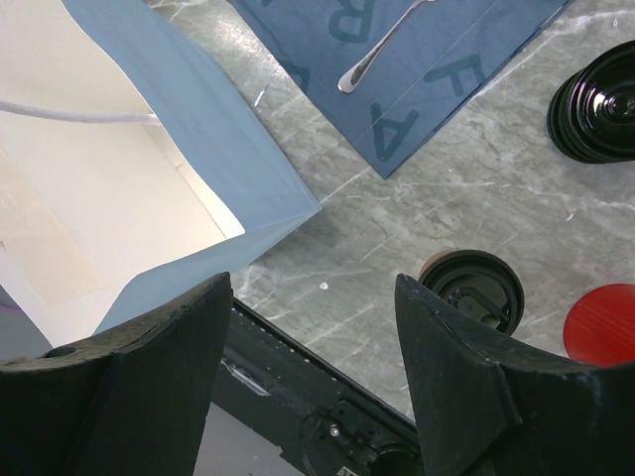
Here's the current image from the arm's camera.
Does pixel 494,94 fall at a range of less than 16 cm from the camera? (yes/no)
No
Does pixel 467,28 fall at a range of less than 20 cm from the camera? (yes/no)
No
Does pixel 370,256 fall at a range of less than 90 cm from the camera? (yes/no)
Yes
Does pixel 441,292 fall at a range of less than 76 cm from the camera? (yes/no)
Yes
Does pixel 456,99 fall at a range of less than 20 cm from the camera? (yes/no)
No
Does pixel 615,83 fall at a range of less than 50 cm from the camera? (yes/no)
Yes
